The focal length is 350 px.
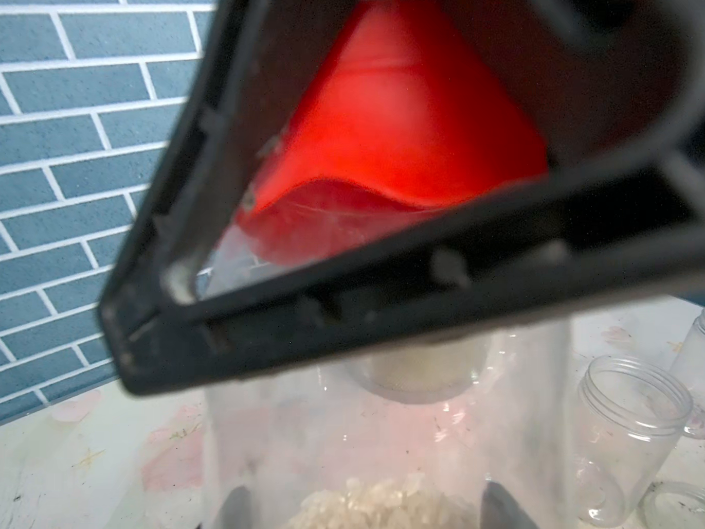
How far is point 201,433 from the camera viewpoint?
1.218 ft

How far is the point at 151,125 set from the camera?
0.413 metres

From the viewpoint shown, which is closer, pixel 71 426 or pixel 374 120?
pixel 374 120

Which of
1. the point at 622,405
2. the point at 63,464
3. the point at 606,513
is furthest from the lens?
the point at 63,464

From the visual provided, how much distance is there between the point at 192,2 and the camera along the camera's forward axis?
402mm

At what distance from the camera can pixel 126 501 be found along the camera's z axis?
315 mm

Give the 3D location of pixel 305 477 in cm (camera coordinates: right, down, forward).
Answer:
(-0.9, 3.8, 6.3)

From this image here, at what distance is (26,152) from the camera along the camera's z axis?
36.1 centimetres

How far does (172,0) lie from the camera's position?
1.284 feet

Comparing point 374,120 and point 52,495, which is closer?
point 374,120

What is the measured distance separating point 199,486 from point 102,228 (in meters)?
0.293

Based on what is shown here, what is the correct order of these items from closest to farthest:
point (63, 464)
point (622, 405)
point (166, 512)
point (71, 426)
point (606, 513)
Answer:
1. point (622, 405)
2. point (606, 513)
3. point (166, 512)
4. point (63, 464)
5. point (71, 426)

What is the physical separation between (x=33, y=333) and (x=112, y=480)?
0.652 ft

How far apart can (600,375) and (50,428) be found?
1.841 feet

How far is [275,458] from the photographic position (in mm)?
67

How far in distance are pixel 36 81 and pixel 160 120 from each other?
102 mm

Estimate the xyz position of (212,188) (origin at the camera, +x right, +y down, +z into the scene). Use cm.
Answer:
(-2.5, -1.2, 6.4)

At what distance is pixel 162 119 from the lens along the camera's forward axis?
16.46 inches

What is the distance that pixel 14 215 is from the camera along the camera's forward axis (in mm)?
370

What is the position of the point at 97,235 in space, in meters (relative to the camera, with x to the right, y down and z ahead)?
(-0.296, -0.029, 0.417)

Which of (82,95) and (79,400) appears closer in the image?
(82,95)

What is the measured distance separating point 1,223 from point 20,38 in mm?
163

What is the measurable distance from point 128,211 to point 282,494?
45.9cm
